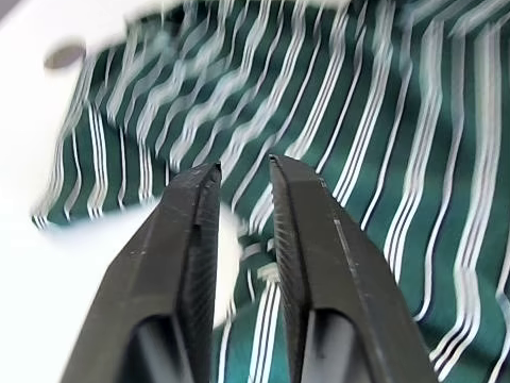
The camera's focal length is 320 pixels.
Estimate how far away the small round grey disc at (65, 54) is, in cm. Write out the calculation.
Physical size ≈ 5.1 cm
Edge pixels: (45, 65), (84, 46)
Apparent size = sqrt((84 - 45)^2 + (65 - 46)^2) = 43 px
Depth = focal length * physical size / apparent size = 320 * 5.1 / 43 = 38.0 cm
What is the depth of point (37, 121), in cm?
33.8
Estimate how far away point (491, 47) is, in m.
0.267
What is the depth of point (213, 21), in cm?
35.0
